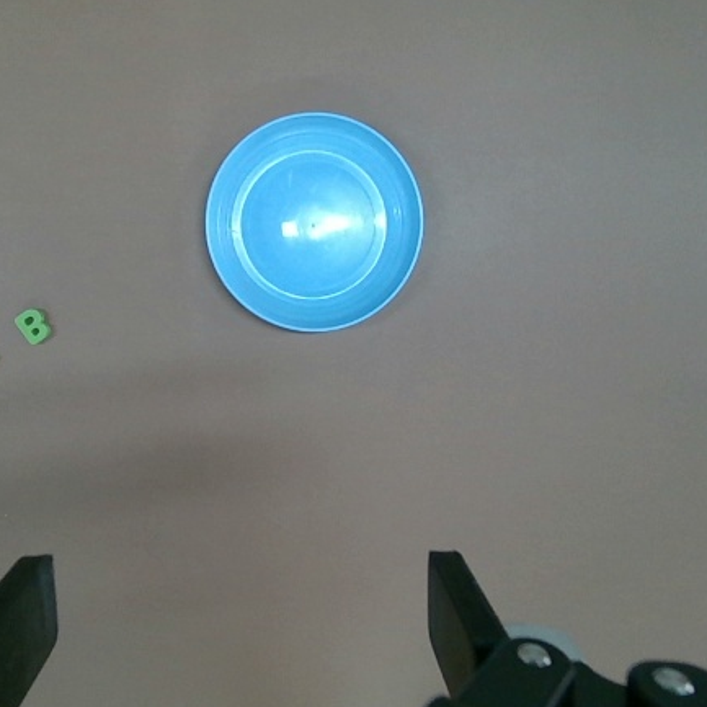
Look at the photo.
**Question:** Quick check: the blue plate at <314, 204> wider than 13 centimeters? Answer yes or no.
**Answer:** yes

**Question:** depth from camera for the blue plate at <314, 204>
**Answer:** 589 millimeters

